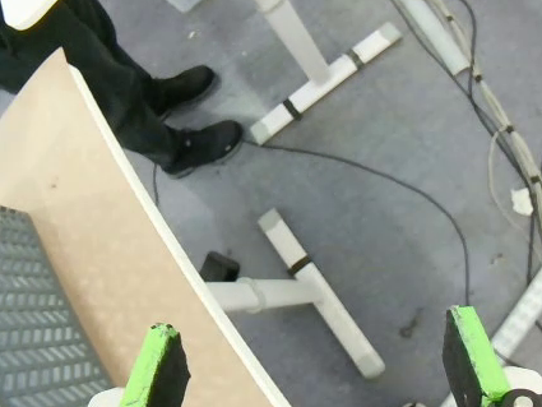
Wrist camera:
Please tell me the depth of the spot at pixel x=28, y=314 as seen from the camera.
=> 12.7 in
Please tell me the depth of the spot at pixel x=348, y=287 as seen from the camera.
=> 45.8 in
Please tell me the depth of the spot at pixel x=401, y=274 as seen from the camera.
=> 44.1 in
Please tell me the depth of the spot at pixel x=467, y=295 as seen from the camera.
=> 41.3 in
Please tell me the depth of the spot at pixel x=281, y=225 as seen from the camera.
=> 48.6 in
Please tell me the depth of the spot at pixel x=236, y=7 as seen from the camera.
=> 57.1 in
